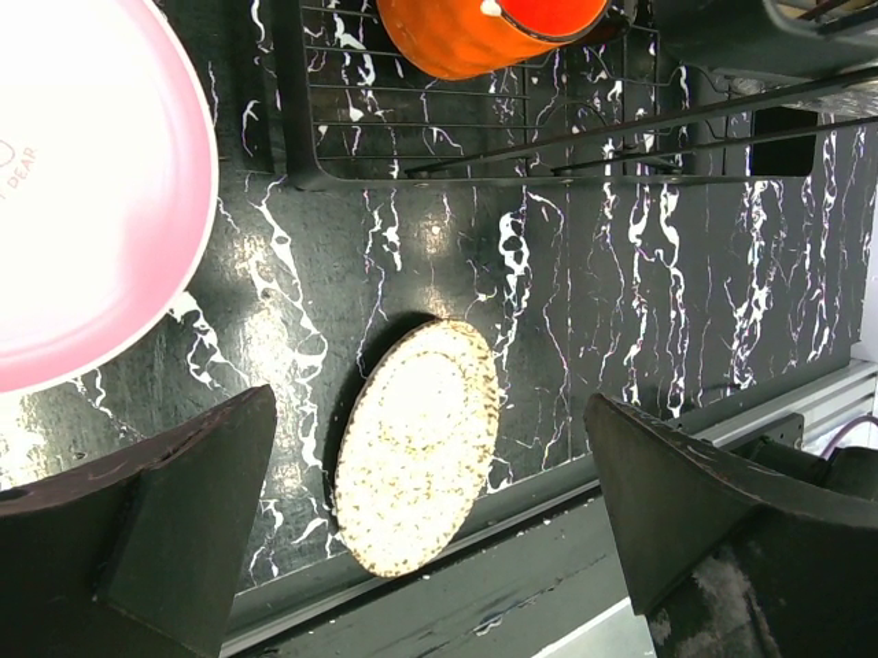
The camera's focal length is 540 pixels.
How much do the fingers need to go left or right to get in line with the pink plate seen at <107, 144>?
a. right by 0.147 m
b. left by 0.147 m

b. left by 0.147 m

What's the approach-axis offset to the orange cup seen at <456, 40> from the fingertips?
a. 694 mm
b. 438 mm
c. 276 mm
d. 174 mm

d. 174 mm

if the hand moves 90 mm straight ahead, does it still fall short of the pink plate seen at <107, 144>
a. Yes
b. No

a. Yes

